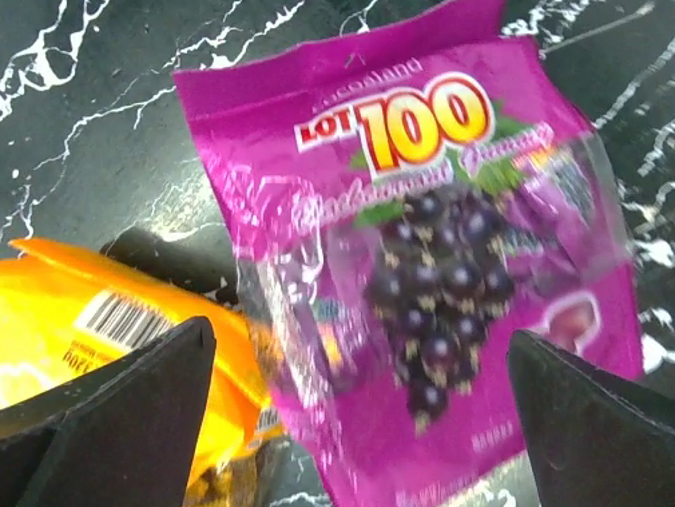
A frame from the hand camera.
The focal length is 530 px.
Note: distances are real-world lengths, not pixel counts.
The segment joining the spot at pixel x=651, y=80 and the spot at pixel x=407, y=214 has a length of 14 centimeters.
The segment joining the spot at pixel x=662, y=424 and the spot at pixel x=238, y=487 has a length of 20 centimeters.
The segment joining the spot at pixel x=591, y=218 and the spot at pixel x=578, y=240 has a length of 1 centimeter.
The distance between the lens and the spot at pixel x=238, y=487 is 23 centimeters.
